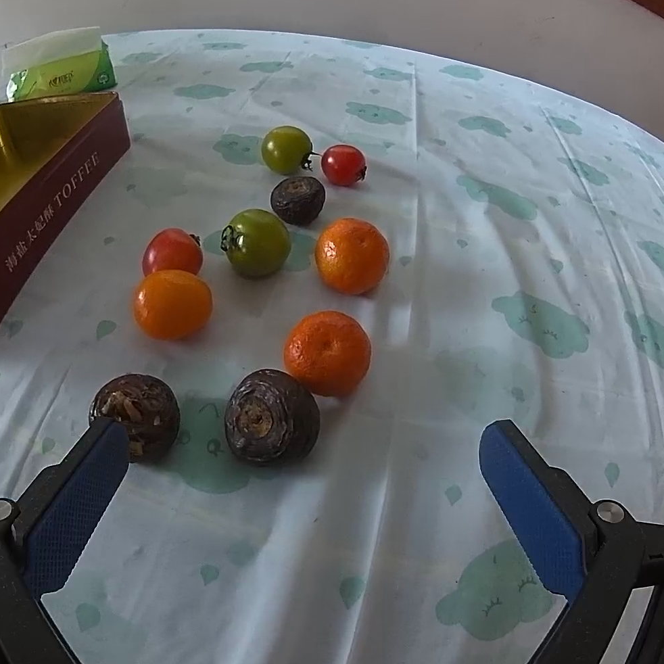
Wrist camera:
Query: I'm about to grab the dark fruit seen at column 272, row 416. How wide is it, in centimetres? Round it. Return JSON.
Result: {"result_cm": 4}
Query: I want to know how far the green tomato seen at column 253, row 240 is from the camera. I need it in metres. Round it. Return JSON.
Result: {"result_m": 0.22}
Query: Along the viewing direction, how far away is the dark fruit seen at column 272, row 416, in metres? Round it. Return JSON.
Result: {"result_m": 0.16}
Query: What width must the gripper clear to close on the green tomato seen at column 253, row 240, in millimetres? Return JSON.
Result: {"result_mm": 35}
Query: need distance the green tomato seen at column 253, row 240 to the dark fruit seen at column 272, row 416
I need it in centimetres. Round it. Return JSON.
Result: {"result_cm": 10}
